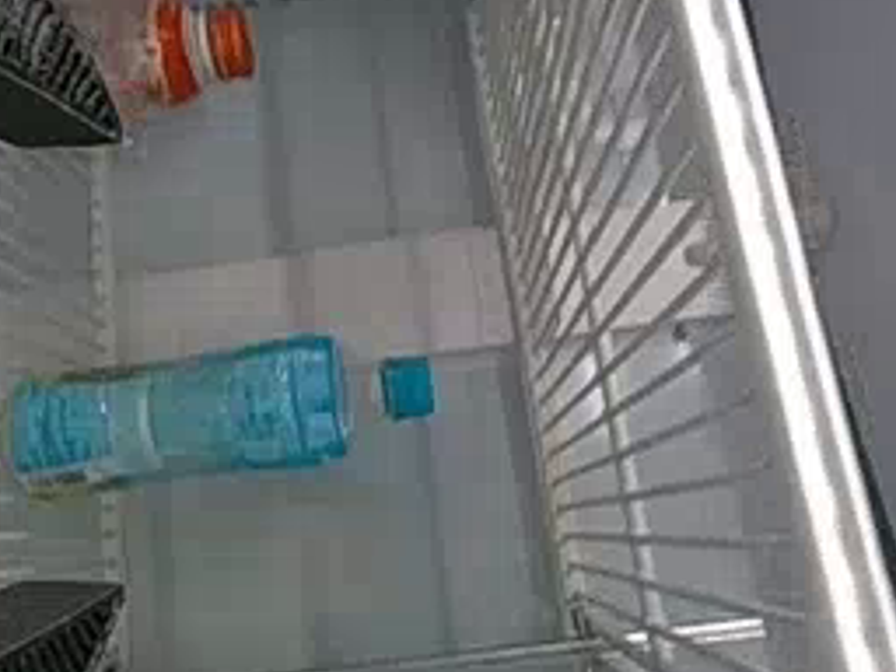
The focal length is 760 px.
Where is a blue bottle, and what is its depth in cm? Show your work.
Position in the image: (187, 414)
Edges: (8, 449), (343, 393)
Apparent size = √((343 − 8)² + (449 − 393)²) = 340 px
Physical size ≈ 16.0 cm
Depth = focal length × physical size / apparent size = 760 × 16.0 / 340 = 35.8 cm
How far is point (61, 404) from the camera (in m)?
0.359
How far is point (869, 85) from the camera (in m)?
0.422
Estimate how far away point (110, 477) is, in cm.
36.4
